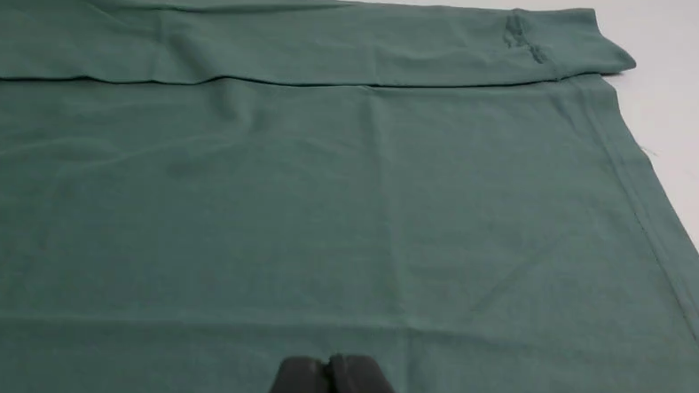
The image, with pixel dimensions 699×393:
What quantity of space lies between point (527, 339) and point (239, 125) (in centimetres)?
21.1

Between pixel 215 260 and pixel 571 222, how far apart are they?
0.176 metres

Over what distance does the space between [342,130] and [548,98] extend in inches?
5.43

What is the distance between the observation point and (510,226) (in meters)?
0.398

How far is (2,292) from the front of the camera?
0.329 meters

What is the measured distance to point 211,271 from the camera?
351mm

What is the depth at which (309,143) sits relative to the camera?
450mm

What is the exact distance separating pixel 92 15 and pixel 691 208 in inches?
15.72

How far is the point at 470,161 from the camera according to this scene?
44.5 centimetres

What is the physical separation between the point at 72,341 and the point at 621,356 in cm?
21.8

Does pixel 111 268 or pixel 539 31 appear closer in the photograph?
pixel 111 268

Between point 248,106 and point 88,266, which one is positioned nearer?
point 88,266

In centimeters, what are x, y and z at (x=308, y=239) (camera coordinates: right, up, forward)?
(-1.9, -2.0, 37.5)

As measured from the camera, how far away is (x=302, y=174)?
424 mm

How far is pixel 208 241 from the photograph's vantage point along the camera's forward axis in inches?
14.52

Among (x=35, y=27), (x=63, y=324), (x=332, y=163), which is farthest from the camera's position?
(x=35, y=27)

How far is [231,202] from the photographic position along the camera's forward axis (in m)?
0.397

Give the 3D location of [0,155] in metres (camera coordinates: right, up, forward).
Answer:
(-0.181, 0.021, 0.410)

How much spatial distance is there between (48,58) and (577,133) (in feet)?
1.073

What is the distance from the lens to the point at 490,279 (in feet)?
1.190

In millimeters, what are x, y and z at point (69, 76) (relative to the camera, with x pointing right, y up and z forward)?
(-170, 73, 482)

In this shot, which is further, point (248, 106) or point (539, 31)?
point (539, 31)

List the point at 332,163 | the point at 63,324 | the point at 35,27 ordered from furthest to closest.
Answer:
the point at 35,27 > the point at 332,163 > the point at 63,324
